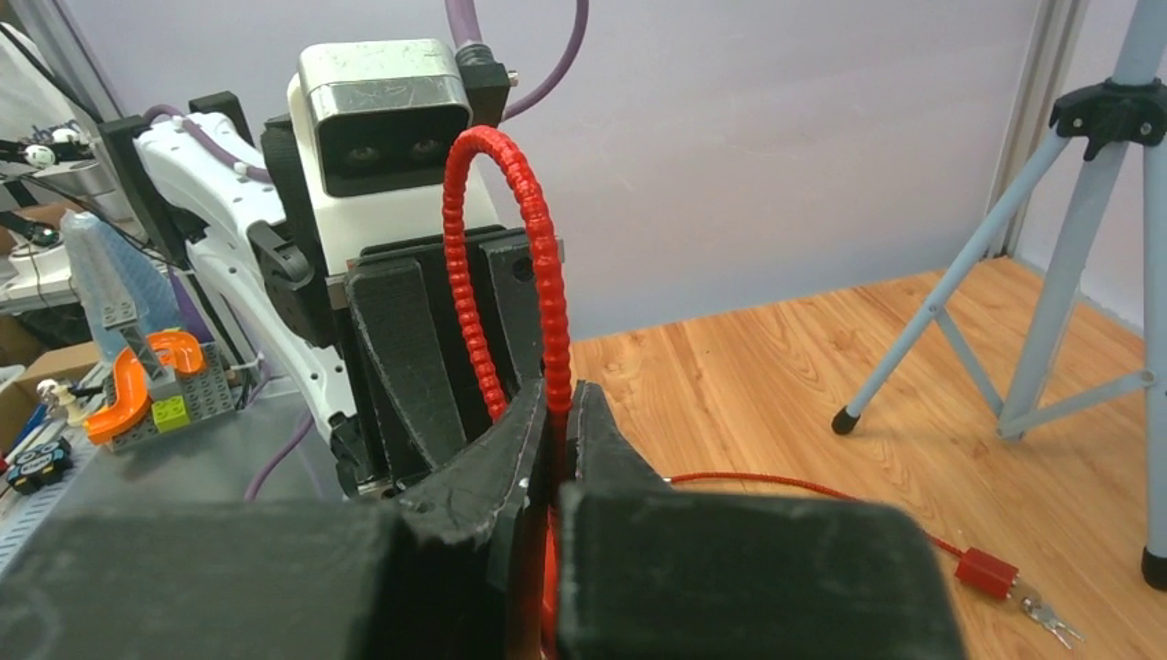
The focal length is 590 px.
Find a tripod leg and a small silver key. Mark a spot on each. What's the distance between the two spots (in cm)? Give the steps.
Tripod leg: pixel (1052, 147), depth ≈ 37.4 cm
Small silver key: pixel (1035, 608), depth ≈ 40.5 cm
Gap across the image ≈ 31.0 cm
Depth gap = 40.5 - 37.4 = 3.1 cm
Distance = √(gap across the image² + depth gap²) = √(31.0² + 3.1²) = 31.2 cm
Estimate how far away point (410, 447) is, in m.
0.192
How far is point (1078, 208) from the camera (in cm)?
38.8
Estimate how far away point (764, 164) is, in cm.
71.6
